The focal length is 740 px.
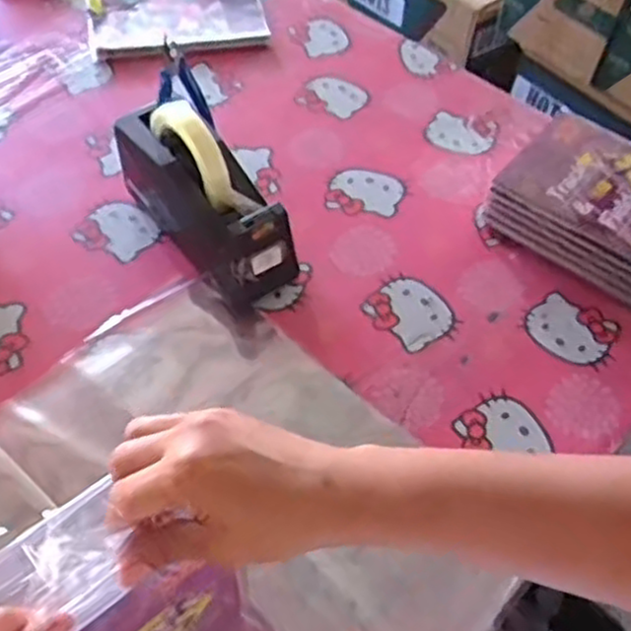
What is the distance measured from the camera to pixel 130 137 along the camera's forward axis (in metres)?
0.699

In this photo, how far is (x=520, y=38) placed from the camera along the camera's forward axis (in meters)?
1.668

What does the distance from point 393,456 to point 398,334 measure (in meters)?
0.352

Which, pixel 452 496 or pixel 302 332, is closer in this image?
pixel 452 496

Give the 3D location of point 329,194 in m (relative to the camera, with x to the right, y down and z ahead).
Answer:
(0.015, -0.127, 0.792)

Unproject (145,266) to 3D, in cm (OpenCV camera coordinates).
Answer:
(-16.5, -4.7, 72.4)

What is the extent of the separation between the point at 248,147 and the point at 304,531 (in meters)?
0.594

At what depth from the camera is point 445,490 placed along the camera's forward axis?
33.1 centimetres

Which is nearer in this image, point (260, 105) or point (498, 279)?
point (498, 279)

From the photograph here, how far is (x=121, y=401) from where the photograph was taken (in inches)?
24.59

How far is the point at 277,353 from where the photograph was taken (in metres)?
0.670

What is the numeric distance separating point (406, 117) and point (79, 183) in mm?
377

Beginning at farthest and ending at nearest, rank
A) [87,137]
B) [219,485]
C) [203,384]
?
[87,137] > [203,384] > [219,485]

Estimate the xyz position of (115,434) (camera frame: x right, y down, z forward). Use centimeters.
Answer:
(-16.3, 9.7, 60.4)

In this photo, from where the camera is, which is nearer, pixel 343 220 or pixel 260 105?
pixel 343 220

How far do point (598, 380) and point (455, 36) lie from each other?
1391mm

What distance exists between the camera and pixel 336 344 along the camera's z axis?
2.227ft

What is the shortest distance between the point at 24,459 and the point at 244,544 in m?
0.340

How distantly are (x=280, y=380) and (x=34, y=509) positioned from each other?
0.737ft

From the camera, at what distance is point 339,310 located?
2.306 feet

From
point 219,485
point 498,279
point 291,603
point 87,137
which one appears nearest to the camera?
point 219,485

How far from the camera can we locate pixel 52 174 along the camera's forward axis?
79.5 centimetres

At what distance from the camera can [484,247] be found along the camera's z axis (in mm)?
756
